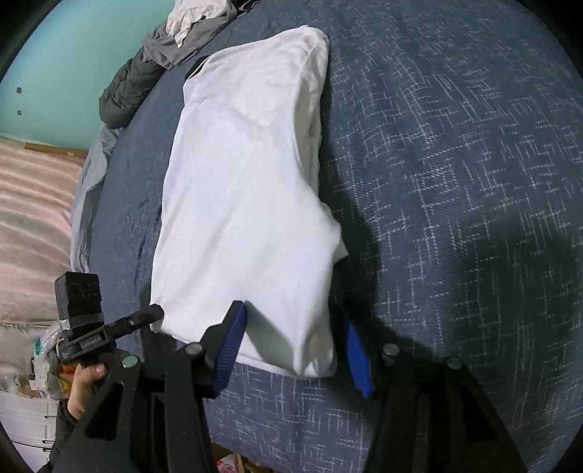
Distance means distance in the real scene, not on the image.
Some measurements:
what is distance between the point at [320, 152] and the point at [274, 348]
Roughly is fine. Estimated: 13 centimetres.
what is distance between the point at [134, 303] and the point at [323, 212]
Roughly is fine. Estimated: 42 centimetres.
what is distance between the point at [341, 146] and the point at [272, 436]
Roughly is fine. Estimated: 22 centimetres.
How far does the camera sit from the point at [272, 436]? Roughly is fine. About 13 centimetres from the camera.
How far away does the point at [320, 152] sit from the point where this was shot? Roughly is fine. It's roughly 14 centimetres from the lens.
